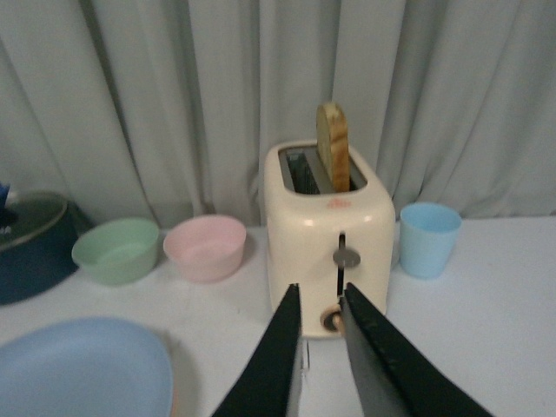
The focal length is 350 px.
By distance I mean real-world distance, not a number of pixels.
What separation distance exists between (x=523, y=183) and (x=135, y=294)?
1.990 ft

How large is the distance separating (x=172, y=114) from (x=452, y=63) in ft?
1.189

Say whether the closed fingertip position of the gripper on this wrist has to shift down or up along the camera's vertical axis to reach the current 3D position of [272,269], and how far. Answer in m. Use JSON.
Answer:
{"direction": "down", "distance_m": 0.038}

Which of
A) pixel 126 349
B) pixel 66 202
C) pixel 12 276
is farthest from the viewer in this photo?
pixel 66 202

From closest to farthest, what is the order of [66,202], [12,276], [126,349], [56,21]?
1. [126,349]
2. [56,21]
3. [12,276]
4. [66,202]

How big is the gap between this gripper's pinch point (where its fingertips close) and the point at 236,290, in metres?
0.379

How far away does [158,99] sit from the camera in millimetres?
463

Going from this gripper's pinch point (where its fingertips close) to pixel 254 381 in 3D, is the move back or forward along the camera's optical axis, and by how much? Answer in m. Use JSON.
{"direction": "back", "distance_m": 0.035}

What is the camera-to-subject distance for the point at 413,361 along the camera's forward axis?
68 millimetres

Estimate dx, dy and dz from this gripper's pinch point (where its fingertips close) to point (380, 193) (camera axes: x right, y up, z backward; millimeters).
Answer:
(95, 42, -245)

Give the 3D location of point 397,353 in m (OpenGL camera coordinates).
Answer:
(0.024, -0.029, -0.070)

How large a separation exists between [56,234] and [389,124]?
0.486 meters

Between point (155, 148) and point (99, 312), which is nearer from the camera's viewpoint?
point (99, 312)

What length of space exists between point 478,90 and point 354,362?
18.63 inches

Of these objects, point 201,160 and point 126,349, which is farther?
point 201,160

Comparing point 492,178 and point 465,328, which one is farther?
point 492,178

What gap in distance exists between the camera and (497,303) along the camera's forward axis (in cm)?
42.9

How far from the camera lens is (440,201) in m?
0.562

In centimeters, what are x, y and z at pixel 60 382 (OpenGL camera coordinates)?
(-22.3, -17.4, -35.0)

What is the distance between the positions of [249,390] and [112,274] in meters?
0.462

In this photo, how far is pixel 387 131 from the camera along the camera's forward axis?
0.486m

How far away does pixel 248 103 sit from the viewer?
0.465 m

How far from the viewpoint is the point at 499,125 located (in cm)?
48.3

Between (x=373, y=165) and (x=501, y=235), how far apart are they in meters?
0.253

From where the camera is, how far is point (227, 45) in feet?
1.366

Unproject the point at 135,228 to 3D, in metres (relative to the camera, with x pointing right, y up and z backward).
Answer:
(-0.227, -0.026, -0.549)

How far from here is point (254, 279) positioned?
18.96 inches
